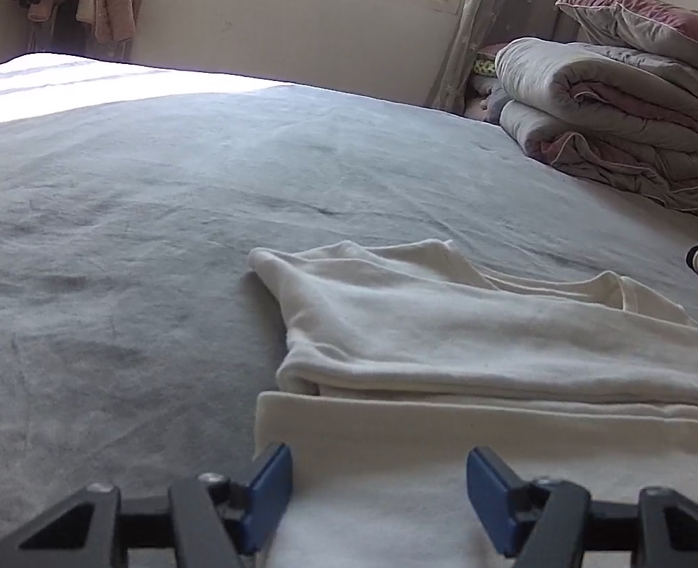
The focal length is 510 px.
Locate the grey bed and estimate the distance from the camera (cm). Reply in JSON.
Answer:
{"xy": [44, 266], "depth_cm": 25.0}

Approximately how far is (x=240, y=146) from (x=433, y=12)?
2.110 meters

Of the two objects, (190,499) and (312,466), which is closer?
(190,499)

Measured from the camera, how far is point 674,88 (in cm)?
89.0

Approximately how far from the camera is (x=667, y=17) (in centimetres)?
86.2

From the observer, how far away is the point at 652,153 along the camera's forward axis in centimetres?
95.2

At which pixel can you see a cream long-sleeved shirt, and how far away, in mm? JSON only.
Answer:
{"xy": [520, 348], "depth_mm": 253}

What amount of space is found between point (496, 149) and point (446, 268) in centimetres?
74.7

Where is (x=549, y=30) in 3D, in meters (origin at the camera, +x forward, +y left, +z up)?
(2.193, -0.978, 1.300)

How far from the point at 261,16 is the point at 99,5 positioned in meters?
0.789

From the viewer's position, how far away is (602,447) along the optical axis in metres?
0.195

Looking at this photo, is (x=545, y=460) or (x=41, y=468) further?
(x=545, y=460)

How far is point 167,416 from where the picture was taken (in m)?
0.173

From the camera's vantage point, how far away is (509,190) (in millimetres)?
646

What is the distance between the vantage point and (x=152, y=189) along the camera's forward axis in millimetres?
384

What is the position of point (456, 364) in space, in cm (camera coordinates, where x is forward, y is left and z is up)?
(21.9, -4.8, -3.5)

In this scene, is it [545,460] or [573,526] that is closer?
[573,526]

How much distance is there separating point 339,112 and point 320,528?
94.7 cm

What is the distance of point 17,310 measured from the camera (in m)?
0.208
